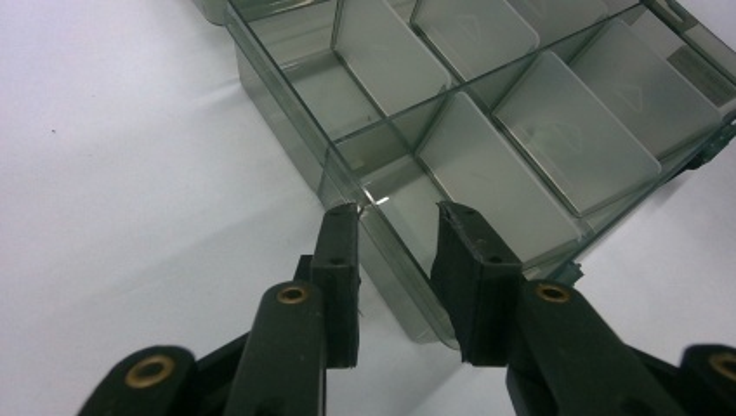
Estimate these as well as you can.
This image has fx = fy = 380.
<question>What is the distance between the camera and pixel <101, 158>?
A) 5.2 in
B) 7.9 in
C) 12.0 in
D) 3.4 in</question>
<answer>A</answer>
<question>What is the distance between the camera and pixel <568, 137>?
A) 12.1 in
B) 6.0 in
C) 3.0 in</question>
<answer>B</answer>
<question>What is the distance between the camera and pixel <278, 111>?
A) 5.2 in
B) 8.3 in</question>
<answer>A</answer>
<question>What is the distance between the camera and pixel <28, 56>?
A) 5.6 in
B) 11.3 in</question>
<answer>A</answer>
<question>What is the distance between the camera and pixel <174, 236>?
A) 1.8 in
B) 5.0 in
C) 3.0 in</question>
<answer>B</answer>
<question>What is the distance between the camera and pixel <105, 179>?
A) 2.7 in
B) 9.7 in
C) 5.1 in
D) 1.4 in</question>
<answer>C</answer>
